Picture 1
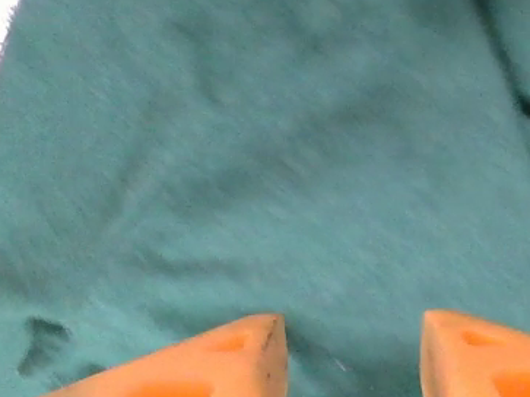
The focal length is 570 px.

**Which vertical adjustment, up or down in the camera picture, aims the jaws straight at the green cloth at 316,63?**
Per the wrist feed, pointing the jaws at the green cloth at 316,63 needs a move up.

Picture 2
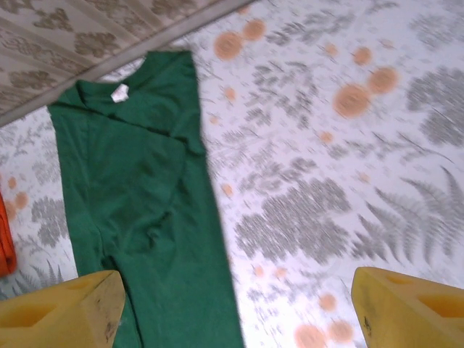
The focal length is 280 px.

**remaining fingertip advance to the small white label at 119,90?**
Looking down the gripper's axis, the fingertips are behind the small white label at 119,90 by 383 mm.

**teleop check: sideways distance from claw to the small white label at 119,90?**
Centering the tool tip on the small white label at 119,90 calls for a sideways translation of 175 mm left.

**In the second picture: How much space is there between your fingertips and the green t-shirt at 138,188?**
The distance from the fingertips to the green t-shirt at 138,188 is 358 mm.

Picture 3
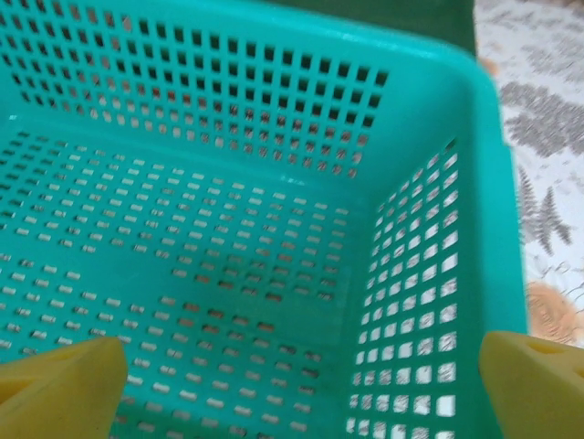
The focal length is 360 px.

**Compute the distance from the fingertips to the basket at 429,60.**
The distance separating the basket at 429,60 from the fingertips is 155 mm.

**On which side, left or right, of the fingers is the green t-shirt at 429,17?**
Relative to my fingers, the green t-shirt at 429,17 is on my right.

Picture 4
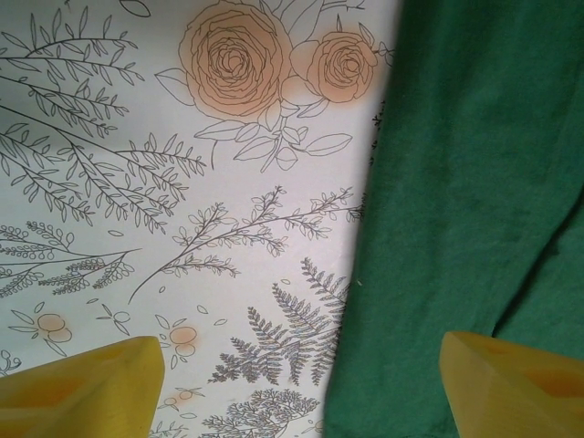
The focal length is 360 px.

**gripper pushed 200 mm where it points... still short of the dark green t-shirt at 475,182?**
No.

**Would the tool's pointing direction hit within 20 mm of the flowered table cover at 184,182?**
No.

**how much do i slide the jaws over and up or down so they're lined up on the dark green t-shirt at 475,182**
Pointing the fingers straight at the dark green t-shirt at 475,182 calls for a shift of 85 mm right and 13 mm up.

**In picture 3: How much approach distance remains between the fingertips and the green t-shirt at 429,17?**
The remaining forward travel before the fingers are even with the green t-shirt at 429,17 is 293 mm.

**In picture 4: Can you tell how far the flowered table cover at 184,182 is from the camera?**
The flowered table cover at 184,182 sits 144 mm from the camera.

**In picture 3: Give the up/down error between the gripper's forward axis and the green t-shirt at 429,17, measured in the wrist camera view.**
The up/down offset of the green t-shirt at 429,17 from the tool axis, in the end effector's frame, is 97 mm up.

